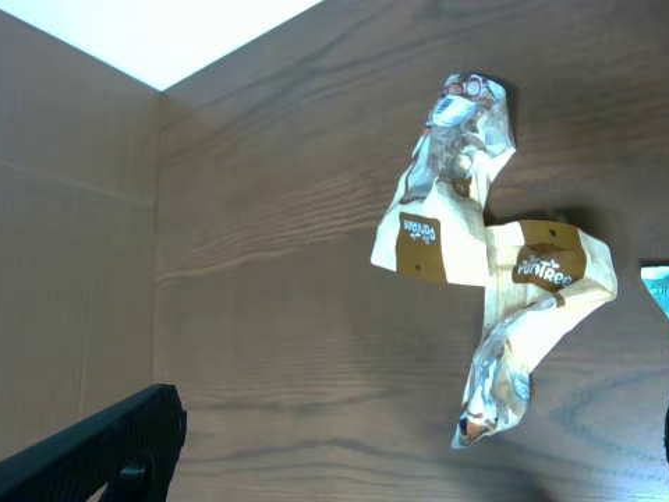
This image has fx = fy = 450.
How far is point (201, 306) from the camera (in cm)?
65.3
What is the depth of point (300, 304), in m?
0.565
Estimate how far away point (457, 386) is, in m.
0.451
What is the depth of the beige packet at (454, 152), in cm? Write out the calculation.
Physical size ≈ 21.9 cm
Edges: (426, 277), (472, 75)
Size in pixels = √((472 − 426)² + (277 − 75)²) = 207 px
Depth = focal length × physical size ÷ size in pixels = 450 × 21.9 ÷ 207 = 47.6 cm
